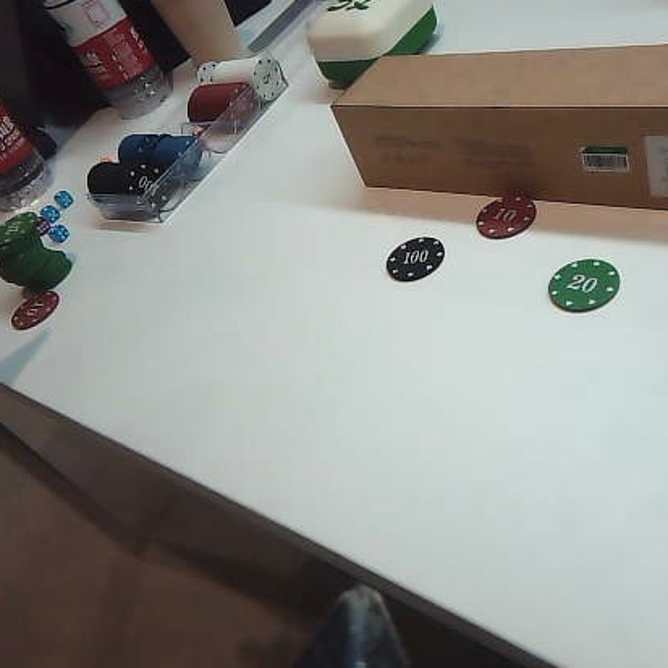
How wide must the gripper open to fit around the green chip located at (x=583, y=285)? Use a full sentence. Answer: The span of the green chip located at (x=583, y=285) from edge to edge is 3.7 centimeters.
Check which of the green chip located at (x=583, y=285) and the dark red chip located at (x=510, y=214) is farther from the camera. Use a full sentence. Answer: Of the green chip located at (x=583, y=285) and the dark red chip located at (x=510, y=214), the one farther from the camera is the dark red chip.
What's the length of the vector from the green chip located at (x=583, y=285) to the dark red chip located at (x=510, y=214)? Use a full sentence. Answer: A straight line from the green chip located at (x=583, y=285) to the dark red chip located at (x=510, y=214) would be 8.5 centimeters long.
